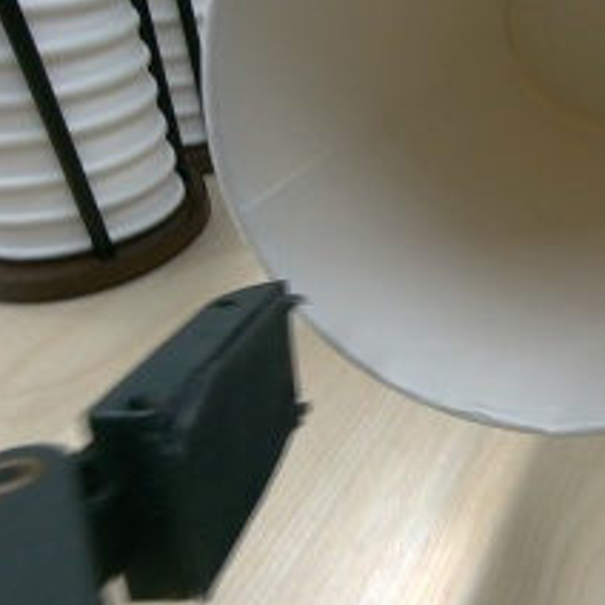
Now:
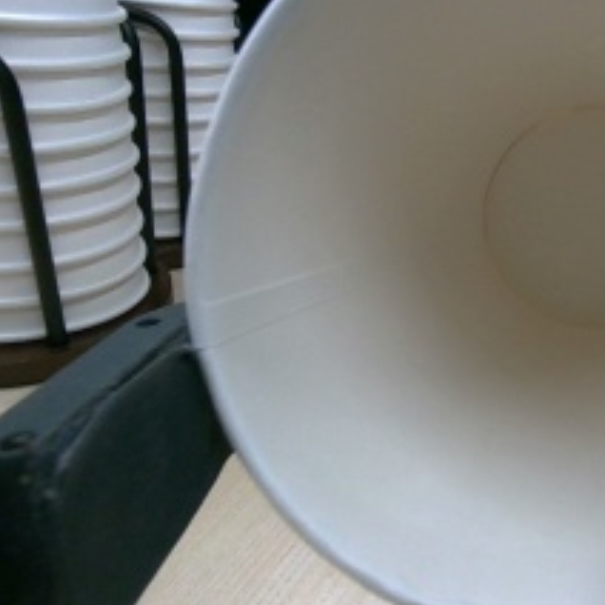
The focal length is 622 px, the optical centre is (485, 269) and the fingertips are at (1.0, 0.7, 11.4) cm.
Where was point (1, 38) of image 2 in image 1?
out of view
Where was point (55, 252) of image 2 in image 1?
[84, 161]
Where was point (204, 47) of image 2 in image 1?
out of view
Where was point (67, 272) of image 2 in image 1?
[99, 181]
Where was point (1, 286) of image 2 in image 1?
[39, 200]
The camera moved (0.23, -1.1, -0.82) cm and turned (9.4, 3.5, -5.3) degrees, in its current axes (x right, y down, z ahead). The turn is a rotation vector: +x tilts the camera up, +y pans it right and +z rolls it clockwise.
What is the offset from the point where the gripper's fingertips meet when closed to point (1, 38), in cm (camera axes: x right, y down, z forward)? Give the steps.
Same point in image 1: out of view, so can't triangulate
Depth by eye: about 19.7 cm
Right of the camera: about -15.5 cm
Down from the camera: about -7.4 cm
From the fingertips = (right, down, depth) - fingertips = (-15.5, -7.4, 19.7) - (1.0, 0.7, 11.4) = (-16.5, -8.1, 8.3) cm
Between the fingers? no
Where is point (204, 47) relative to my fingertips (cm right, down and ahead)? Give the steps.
Same point in image 1: out of view, so can't triangulate
Depth by eye: about 30.3 cm
Right of the camera = (x - centre x) * depth / focal length = (204 - 485) * 30.3 / 622 = -13.7 cm
Down from the camera = (y - centre y) * depth / focal length = (47 - 269) * 30.3 / 622 = -10.8 cm
From the fingertips = (right, down, depth) - fingertips = (-13.7, -10.8, 30.3) - (1.0, 0.7, 11.4) = (-14.7, -11.5, 18.9) cm
Between the fingers? no
